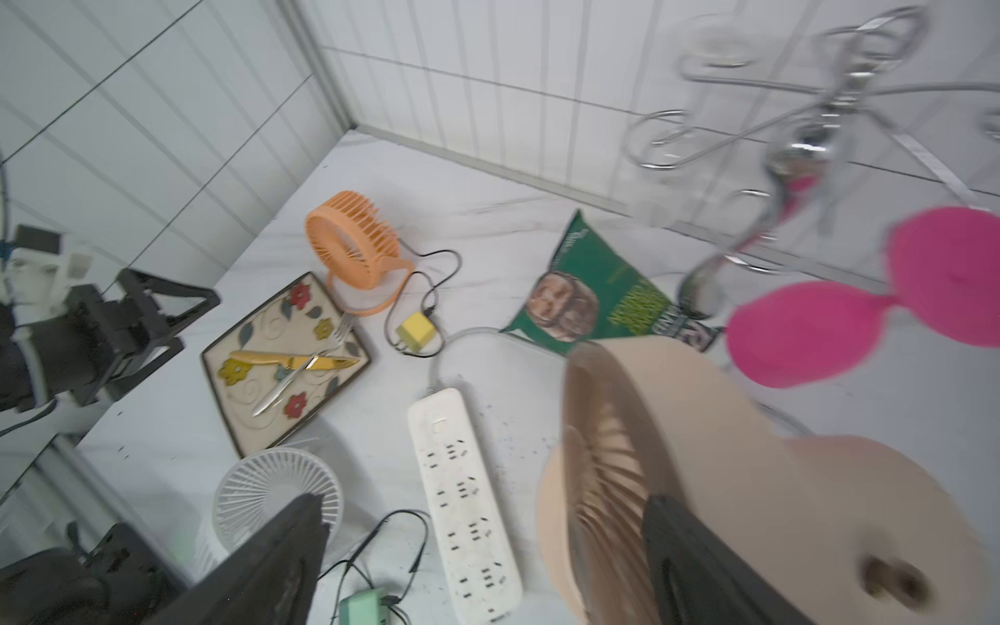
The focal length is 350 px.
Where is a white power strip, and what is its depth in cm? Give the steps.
Pixel: (474, 545)
Endpoints: (431, 516), (494, 497)
Span in pixels = sqrt((494 - 431)^2 + (516 - 497)^2) = 66 px
True span: about 7.7 cm
Distance = focal length * true span / span in pixels = 350 * 7.7 / 66 = 40.8 cm
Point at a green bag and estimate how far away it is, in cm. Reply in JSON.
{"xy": [591, 298], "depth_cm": 42.8}
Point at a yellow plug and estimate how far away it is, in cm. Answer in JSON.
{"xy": [414, 330], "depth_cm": 51.8}
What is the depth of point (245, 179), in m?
0.647
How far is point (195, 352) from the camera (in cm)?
57.9
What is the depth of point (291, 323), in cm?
55.6
